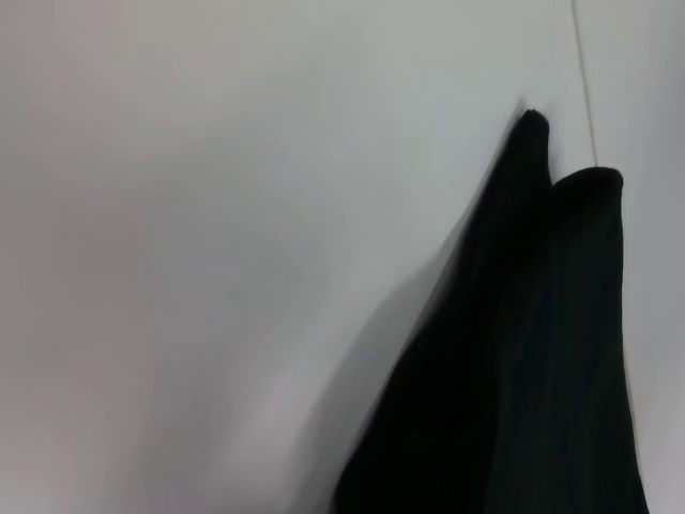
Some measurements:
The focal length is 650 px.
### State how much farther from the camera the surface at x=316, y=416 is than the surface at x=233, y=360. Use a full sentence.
The front-to-back separation from the surface at x=233, y=360 back to the surface at x=316, y=416 is 2.8 cm.

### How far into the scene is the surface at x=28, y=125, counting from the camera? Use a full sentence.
The surface at x=28, y=125 has a depth from the camera of 10.8 cm.

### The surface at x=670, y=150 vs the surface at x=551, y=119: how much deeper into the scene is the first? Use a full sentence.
Compared with the surface at x=551, y=119, the surface at x=670, y=150 is farther from the lens by 21.3 cm.

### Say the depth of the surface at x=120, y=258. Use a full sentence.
Measured from the camera, the surface at x=120, y=258 is 12.4 cm away.

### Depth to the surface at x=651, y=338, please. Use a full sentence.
As far as I can tell, the surface at x=651, y=338 is 52.1 cm from the camera.

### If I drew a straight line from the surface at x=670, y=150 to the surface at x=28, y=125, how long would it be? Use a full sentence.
The distance from the surface at x=670, y=150 to the surface at x=28, y=125 is 52.2 cm.

